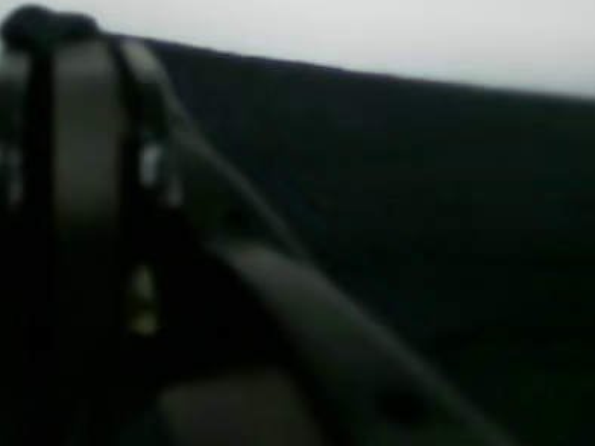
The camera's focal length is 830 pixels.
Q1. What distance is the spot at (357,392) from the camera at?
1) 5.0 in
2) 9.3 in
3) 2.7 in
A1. 3) 2.7 in

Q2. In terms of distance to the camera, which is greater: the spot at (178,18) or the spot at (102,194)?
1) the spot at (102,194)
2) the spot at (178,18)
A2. 2) the spot at (178,18)

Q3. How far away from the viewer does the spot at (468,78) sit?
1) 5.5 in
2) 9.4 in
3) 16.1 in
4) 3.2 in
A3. 2) 9.4 in

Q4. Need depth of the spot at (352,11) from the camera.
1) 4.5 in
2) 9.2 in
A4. 2) 9.2 in

